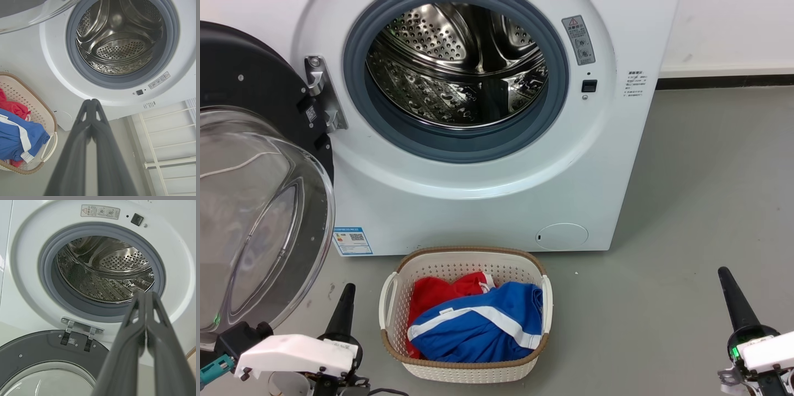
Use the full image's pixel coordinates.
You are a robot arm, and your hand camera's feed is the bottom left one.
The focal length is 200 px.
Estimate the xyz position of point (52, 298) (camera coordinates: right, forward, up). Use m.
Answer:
(-0.133, 0.641, -0.001)

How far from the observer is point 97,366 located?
64.0cm

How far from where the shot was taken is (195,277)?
47.0 centimetres

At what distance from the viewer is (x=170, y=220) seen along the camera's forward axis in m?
0.384

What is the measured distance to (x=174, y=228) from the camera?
1.293 feet

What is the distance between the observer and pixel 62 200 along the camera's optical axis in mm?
419

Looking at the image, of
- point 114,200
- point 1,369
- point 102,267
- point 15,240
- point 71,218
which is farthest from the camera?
point 102,267

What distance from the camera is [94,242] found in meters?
0.861

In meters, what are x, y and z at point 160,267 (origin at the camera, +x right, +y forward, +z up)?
(0.156, 0.488, 0.077)

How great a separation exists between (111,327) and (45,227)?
1.211 feet

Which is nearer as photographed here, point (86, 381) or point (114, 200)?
point (114, 200)

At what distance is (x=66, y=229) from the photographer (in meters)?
0.468

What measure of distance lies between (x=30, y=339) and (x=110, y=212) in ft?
1.396

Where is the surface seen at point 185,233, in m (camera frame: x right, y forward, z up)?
(0.184, 0.396, 0.139)

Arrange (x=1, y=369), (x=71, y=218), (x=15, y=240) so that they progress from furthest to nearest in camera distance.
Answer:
(x=1, y=369) > (x=15, y=240) > (x=71, y=218)

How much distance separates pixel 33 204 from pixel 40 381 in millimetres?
450

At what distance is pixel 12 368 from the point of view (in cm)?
59.9

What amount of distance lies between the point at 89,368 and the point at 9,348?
0.226 m

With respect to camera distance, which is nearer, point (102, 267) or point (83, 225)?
point (83, 225)

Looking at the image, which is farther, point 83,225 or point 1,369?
point 1,369

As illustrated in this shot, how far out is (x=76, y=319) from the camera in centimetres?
68.6

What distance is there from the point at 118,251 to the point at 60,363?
50.1 cm

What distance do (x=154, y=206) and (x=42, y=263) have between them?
313mm
